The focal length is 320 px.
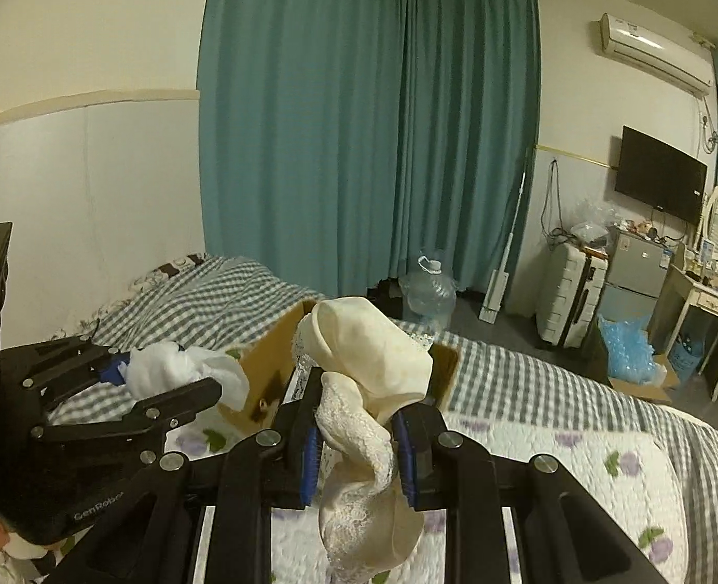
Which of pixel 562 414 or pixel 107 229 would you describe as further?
pixel 107 229

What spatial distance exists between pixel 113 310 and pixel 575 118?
2310 millimetres

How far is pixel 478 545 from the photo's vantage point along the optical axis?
42mm

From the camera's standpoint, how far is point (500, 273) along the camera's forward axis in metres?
1.878

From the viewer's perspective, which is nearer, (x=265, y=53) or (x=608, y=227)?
(x=265, y=53)

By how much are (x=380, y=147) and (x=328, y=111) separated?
22.83 inches

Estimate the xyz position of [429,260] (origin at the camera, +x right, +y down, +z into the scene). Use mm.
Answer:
(355, -156, 1576)

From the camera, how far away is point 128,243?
23.59 inches

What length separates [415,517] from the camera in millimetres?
81

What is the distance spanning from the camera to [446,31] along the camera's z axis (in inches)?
61.29

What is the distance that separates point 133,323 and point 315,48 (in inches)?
47.37

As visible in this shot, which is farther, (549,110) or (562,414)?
(549,110)

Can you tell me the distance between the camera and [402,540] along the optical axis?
0.077 meters

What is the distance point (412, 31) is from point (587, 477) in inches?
93.69

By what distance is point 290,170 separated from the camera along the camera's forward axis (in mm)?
1161

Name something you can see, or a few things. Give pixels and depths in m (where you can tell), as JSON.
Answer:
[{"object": "box", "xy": [276, 357], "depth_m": 0.395}, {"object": "cream lace-trimmed garment", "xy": [364, 357]}]

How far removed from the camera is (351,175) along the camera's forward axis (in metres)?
1.560

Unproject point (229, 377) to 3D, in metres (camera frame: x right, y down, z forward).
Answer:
(-0.071, 0.047, 0.161)
